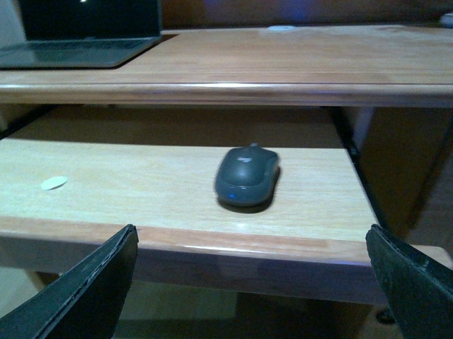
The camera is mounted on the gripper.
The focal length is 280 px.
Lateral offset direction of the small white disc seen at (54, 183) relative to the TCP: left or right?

left

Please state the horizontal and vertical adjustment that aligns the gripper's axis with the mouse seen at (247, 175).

0.4 inches right / 2.4 inches down

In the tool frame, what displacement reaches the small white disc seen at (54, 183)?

8.1 inches left / 4.0 inches down / 7.7 inches forward

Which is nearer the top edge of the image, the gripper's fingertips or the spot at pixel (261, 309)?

the gripper's fingertips

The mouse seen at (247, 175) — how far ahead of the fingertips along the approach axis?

approximately 5.8 inches

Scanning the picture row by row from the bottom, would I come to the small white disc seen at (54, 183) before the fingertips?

no

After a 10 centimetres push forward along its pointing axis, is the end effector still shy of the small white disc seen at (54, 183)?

yes

